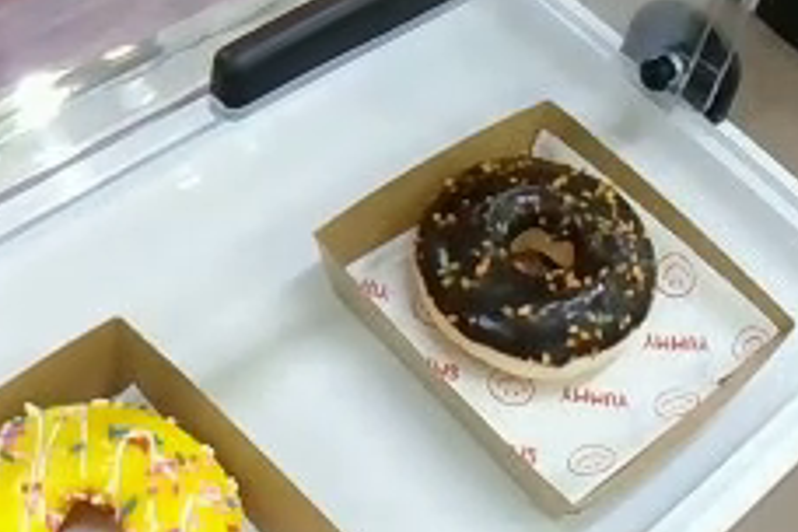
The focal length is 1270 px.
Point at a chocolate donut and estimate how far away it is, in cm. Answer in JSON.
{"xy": [533, 260], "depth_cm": 47.7}
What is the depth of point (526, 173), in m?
0.50
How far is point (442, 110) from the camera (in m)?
0.55
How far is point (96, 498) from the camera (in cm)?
39.8
